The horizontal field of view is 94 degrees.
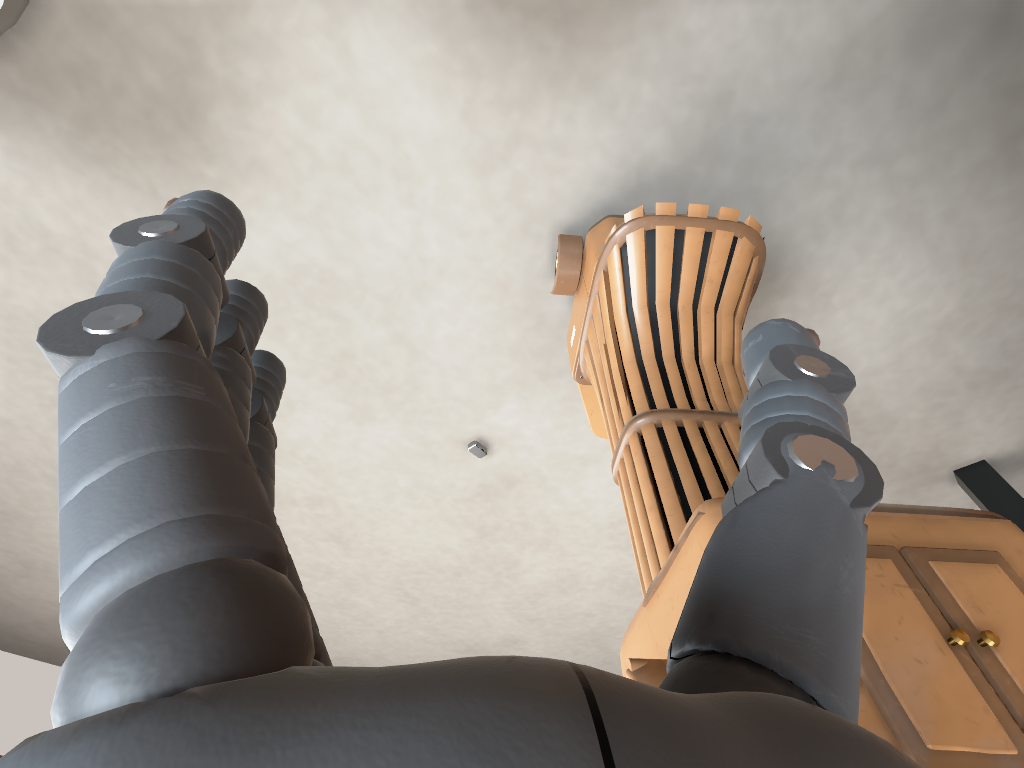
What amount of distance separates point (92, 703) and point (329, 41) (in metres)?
1.186

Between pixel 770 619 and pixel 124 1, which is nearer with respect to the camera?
pixel 770 619

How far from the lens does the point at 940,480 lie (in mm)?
1799

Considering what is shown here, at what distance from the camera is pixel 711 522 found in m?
0.447

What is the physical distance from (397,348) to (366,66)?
0.697 metres

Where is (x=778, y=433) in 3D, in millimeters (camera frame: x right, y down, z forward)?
(52, 10, 93)

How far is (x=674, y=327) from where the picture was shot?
3.070 ft

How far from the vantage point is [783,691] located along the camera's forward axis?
0.189 feet

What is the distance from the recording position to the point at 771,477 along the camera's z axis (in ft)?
0.284

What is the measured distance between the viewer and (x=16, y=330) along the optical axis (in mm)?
1370

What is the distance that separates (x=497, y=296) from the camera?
4.263ft

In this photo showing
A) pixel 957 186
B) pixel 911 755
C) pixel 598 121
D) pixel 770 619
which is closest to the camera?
pixel 770 619

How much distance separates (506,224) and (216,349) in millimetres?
1137

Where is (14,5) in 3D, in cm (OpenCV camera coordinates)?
(-91.2, -69.4, 87.8)

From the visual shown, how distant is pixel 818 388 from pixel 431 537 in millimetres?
2084

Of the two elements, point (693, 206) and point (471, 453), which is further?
point (471, 453)

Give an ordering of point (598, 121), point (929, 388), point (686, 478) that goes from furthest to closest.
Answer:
point (929, 388) > point (598, 121) > point (686, 478)

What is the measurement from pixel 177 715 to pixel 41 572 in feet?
10.493

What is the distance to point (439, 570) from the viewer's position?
2215 mm

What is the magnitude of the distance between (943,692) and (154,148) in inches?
59.31

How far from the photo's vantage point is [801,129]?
103.8 centimetres

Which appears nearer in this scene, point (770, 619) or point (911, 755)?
point (770, 619)

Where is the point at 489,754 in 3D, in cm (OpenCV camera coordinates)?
(-0.1, 2.3, 3.0)
